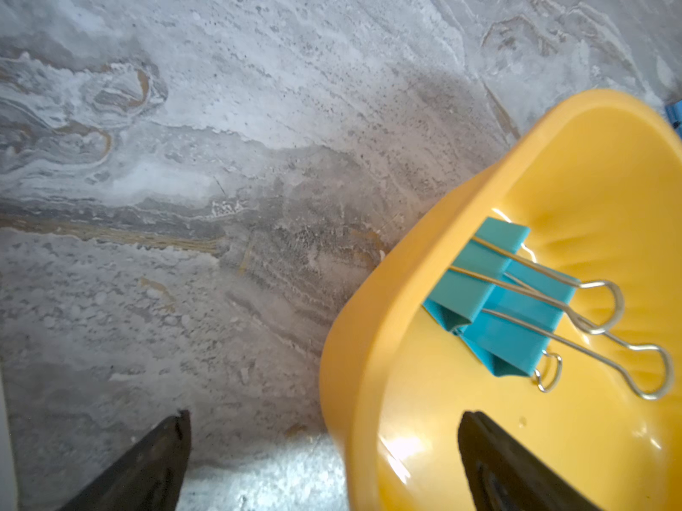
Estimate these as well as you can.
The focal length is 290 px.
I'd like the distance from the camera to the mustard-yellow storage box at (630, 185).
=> 110 mm
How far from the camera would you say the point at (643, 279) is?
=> 128 mm
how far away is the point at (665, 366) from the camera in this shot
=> 146 mm
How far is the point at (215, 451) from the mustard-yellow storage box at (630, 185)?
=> 177 mm
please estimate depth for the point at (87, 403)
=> 91 mm
